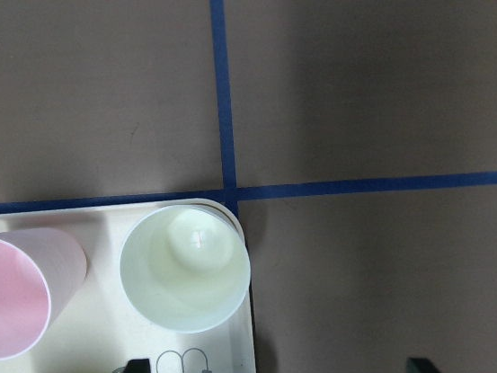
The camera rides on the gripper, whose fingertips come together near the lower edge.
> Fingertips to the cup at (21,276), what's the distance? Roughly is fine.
234 millimetres
